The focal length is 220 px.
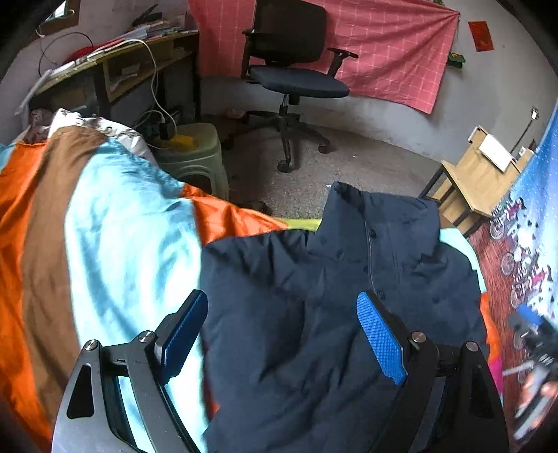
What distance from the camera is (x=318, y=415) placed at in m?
0.15

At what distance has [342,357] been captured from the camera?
183 mm

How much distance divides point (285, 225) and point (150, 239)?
8.54 inches

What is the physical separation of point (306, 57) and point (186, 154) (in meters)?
0.97

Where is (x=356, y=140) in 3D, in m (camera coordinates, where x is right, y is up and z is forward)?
(0.601, 0.738, 1.501)

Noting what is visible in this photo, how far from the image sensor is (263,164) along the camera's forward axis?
44.81 inches

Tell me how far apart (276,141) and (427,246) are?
1.18 metres

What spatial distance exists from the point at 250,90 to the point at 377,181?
106.0 cm

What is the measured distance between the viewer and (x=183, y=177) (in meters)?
0.67

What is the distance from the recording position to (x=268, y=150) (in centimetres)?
121.7

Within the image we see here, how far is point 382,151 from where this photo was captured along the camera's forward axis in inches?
59.49

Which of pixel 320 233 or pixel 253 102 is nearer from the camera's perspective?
pixel 320 233

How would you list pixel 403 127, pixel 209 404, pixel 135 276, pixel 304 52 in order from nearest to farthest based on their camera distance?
pixel 209 404 → pixel 135 276 → pixel 304 52 → pixel 403 127

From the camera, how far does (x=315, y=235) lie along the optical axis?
11.81 inches

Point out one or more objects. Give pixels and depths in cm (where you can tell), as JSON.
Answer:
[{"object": "red checked cloth", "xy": [383, 45]}, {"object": "black office chair", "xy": [289, 63], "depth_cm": 99.5}]

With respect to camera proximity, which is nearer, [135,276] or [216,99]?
[135,276]

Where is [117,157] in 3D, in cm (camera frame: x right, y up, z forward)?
(-26.1, 12.3, 25.3)

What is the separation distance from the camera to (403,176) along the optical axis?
1.38 meters
